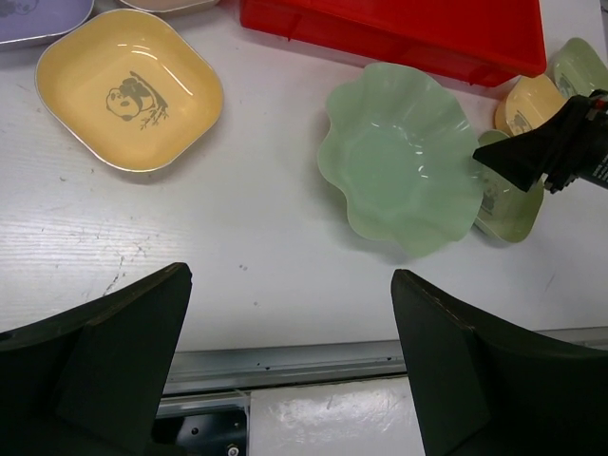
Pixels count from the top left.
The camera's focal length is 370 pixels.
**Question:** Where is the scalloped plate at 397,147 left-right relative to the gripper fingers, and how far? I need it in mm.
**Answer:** Right 127 mm.

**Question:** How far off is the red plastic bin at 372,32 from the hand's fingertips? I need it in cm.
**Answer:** 38.3 cm.

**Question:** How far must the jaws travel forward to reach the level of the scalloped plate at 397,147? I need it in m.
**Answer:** 0.318 m.

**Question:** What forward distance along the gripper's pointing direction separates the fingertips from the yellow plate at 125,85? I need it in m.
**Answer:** 0.266 m.

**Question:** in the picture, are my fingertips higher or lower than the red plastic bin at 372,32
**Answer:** Lower.

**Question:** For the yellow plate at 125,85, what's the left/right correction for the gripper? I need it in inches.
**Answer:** Left 6.9 in.

